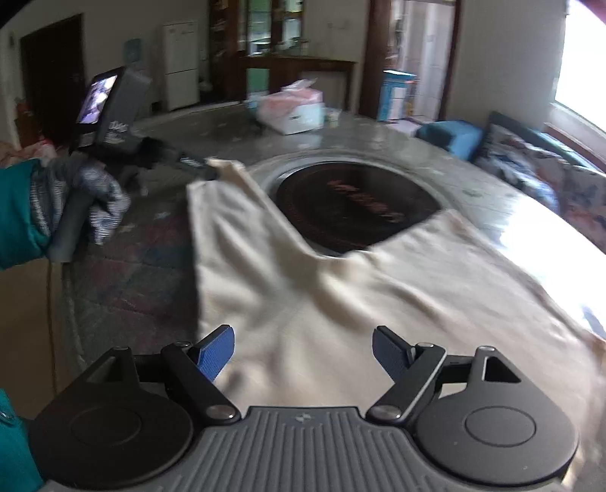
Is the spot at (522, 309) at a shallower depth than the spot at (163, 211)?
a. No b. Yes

b

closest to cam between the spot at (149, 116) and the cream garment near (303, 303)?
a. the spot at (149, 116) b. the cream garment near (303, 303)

b

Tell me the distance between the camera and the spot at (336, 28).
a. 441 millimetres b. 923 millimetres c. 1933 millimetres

c

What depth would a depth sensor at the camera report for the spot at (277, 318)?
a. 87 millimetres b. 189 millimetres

b

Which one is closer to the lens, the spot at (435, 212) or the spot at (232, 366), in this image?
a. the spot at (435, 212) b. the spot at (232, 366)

b

